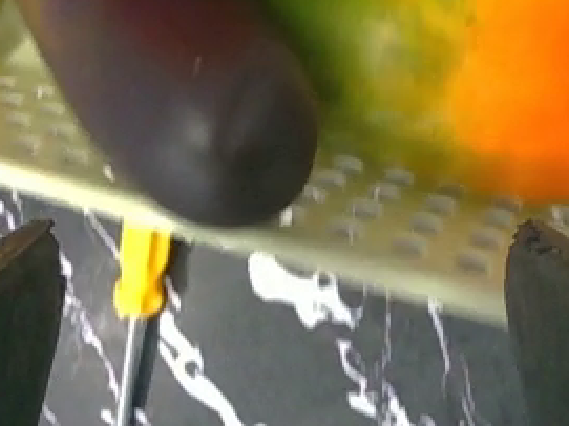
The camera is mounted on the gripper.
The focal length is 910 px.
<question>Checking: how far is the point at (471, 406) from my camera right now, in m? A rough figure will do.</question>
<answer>Approximately 0.29 meters.</answer>
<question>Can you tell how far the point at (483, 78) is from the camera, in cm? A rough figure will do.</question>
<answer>I'd say 20 centimeters.</answer>
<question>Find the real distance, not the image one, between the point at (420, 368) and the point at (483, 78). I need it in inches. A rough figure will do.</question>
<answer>Roughly 5 inches.</answer>
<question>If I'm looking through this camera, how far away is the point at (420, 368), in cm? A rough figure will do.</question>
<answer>It's 29 centimeters away.</answer>
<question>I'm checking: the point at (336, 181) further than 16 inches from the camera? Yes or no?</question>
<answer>no</answer>
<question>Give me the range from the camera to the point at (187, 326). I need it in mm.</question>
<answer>Roughly 317 millimeters from the viewpoint.</answer>
